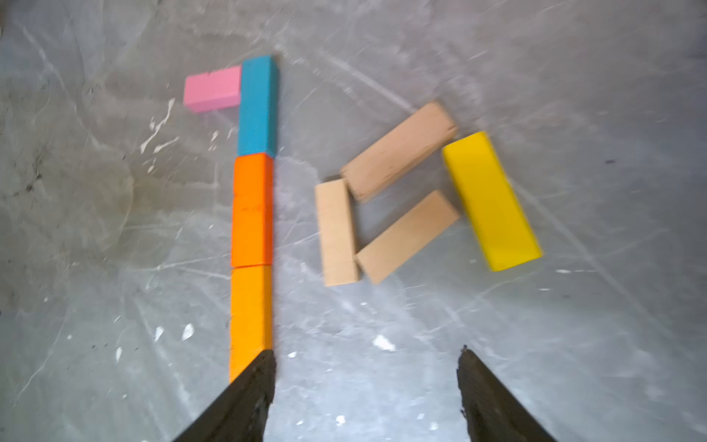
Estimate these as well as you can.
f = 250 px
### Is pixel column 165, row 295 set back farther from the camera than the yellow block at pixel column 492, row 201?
yes

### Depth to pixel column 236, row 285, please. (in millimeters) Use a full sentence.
The estimated depth of pixel column 236, row 285 from the camera is 198mm.

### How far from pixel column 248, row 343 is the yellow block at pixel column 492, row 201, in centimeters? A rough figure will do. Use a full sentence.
The yellow block at pixel column 492, row 201 and pixel column 248, row 343 are 20cm apart.

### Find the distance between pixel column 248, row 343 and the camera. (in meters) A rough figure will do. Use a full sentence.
From the viewpoint of this photo, pixel column 248, row 343 is 0.19m away.

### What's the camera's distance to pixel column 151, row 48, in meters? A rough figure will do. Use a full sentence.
Seen from the camera, pixel column 151, row 48 lies at a depth of 0.28m.

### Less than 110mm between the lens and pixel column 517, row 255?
no

